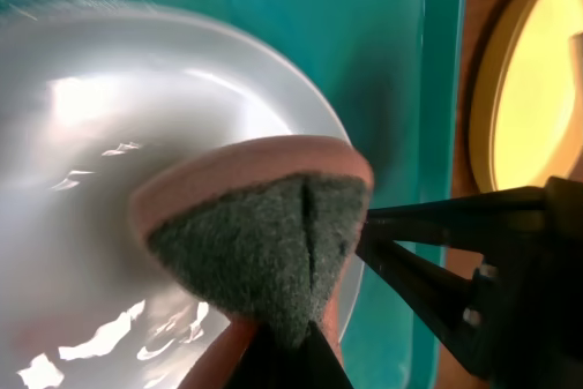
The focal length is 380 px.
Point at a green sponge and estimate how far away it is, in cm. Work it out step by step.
Location: (254, 249)
Endpoints: (217, 306), (298, 173)
Span in pixels = √((298 − 217)² + (306 − 173)²) = 156 px
Real span ≈ 3.8 cm
Distance = focal length × real span / span in pixels = 380 × 3.8 / 156 = 9.3 cm
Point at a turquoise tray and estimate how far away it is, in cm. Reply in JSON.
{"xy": [372, 45], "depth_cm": 17.8}
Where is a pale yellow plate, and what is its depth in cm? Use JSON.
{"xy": [529, 131], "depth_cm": 30.0}
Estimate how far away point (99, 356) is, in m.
0.134
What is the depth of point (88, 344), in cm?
13.0
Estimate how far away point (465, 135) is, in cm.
25.5
